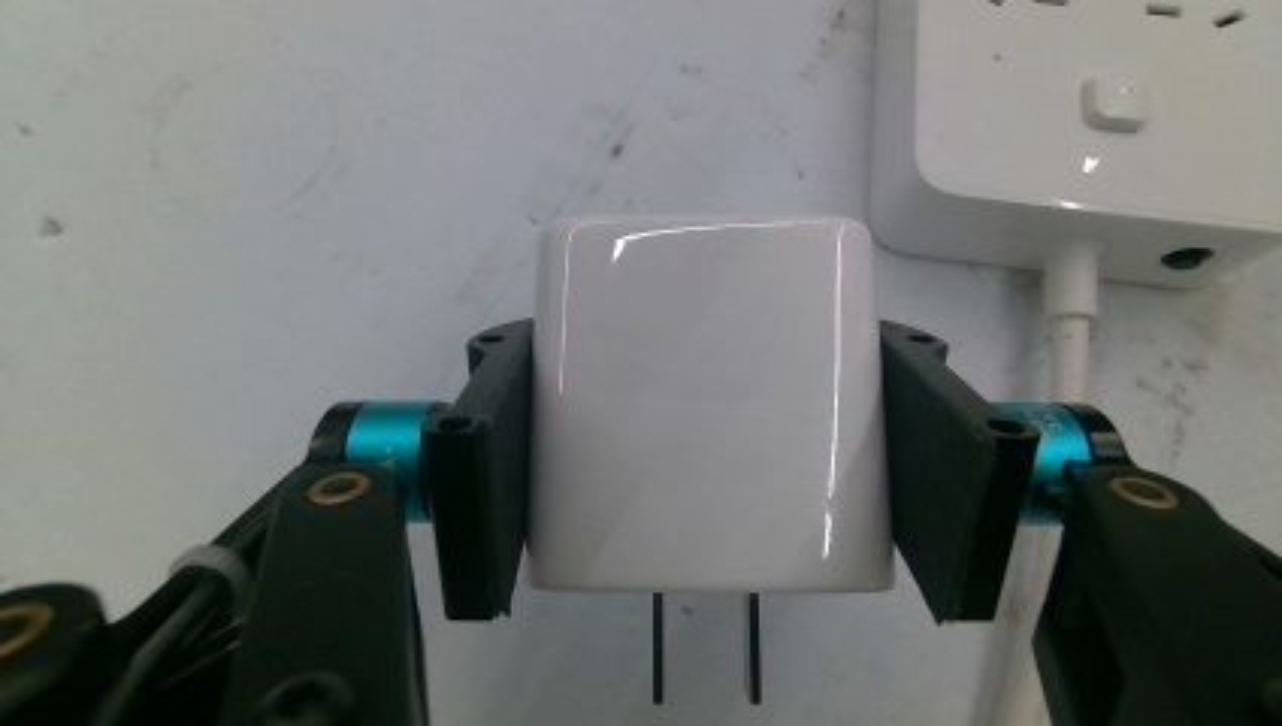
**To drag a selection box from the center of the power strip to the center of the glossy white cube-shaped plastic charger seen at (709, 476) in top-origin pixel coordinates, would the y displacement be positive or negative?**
positive

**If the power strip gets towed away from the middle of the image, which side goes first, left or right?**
right

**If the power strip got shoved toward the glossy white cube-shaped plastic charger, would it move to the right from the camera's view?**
no

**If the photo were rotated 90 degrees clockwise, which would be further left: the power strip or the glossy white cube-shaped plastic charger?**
the glossy white cube-shaped plastic charger

